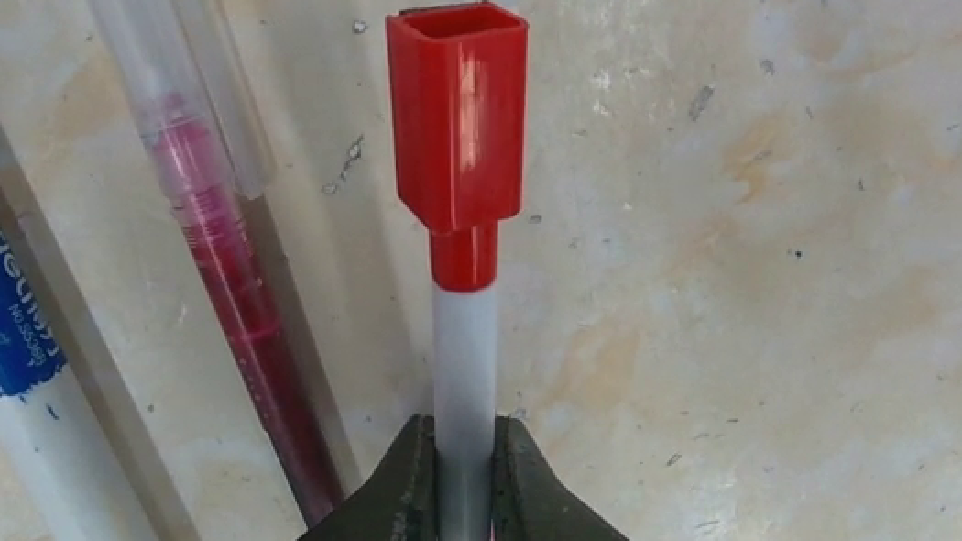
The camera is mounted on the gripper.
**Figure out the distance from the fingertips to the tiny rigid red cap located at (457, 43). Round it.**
8 cm.

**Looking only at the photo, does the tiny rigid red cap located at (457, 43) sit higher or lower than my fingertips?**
Higher.

